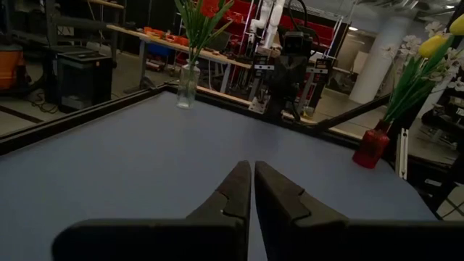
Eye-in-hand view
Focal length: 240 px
Along its longest axis, the red vase at 371,147 measures 10.7 centimetres.
The camera's distance to the red vase at 371,147 comes out to 59.8 centimetres.
